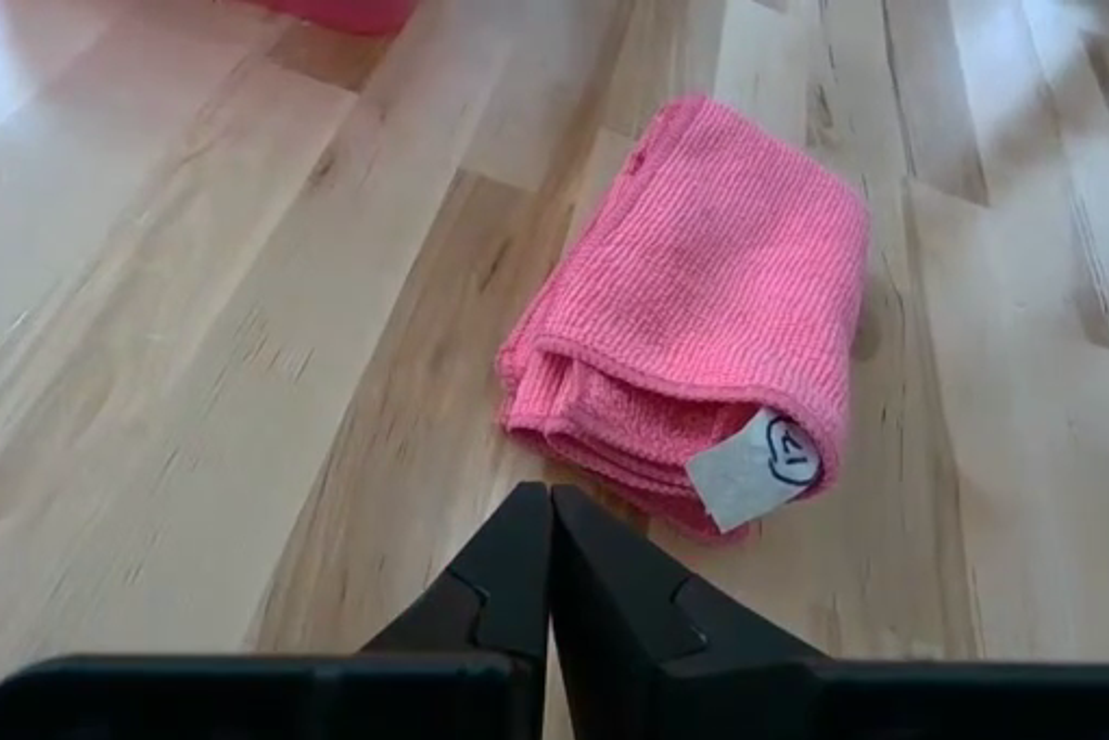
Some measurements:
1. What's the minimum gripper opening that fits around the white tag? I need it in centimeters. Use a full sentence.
The width of the white tag is 2.0 cm.
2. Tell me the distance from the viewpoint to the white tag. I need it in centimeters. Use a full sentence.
The white tag has a depth from the camera of 16.9 cm.
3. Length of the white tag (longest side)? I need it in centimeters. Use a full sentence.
End to end, the white tag spans about 2.9 cm.
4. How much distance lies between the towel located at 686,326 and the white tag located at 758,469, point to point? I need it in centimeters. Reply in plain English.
Straight-line distance, the towel located at 686,326 to the white tag located at 758,469: 4.2 cm.
